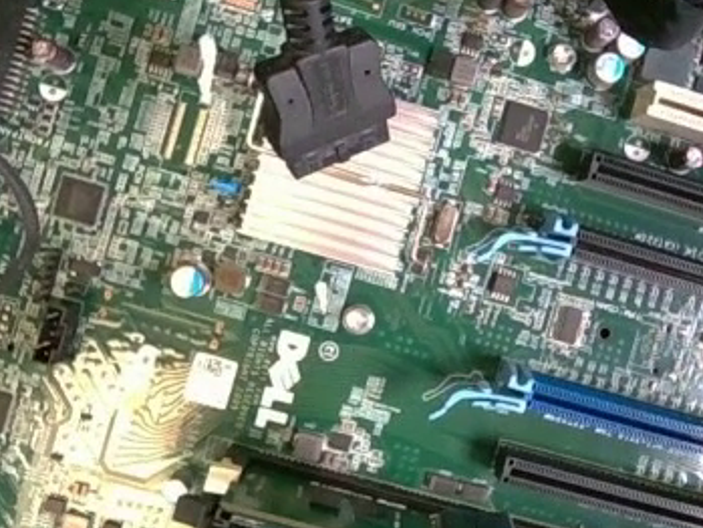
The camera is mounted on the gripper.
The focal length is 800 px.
Prompt: Depth of the point at column 49, row 287 from the viewer?
Response: Approx. 212mm

Prompt: Estimate the distance from the camera to the point at column 601, row 77.
Response: Approx. 202mm

Prompt: Range to the point at column 627, row 273?
Response: Approx. 209mm

